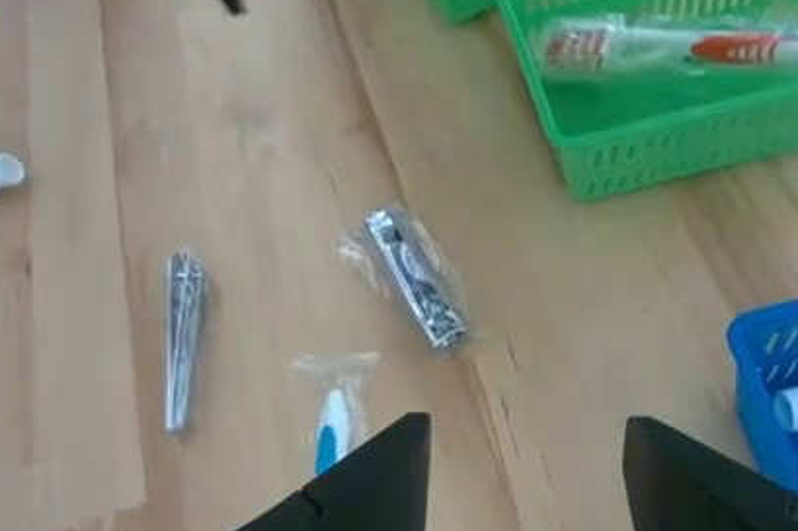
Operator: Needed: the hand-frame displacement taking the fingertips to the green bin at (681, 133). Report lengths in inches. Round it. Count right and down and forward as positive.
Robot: [3, -2, 6]
